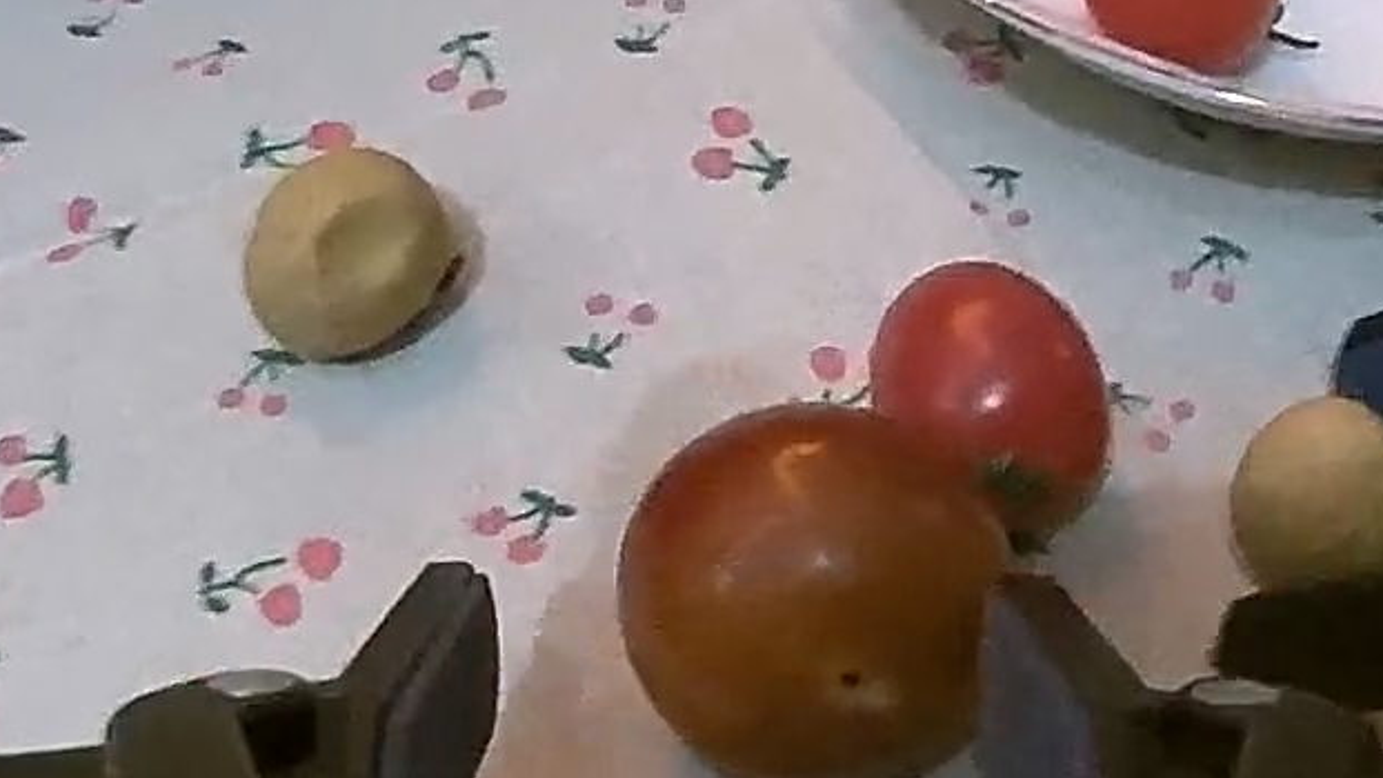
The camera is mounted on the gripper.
### After img = np.fliplr(img), which side of the smaller bright red tomato at (995, 378) is the pale dented fruit at (350, 254) on, right or left?
right

### Setting something down next to the pale dented fruit at (350, 254) but not between the smaller bright red tomato at (995, 378) and the pale dented fruit at (350, 254), which side of the pale dented fruit at (350, 254) should it go, right or left?
left

### If the pale dented fruit at (350, 254) and the large dark red tomato at (806, 599) were towed in a line straight toward the camera, would the large dark red tomato at (806, 599) be in front?
yes

### Reading the image line by line, starting at the top like a page of text, which of the smaller bright red tomato at (995, 378) or the pale dented fruit at (350, 254) comes later?
the smaller bright red tomato

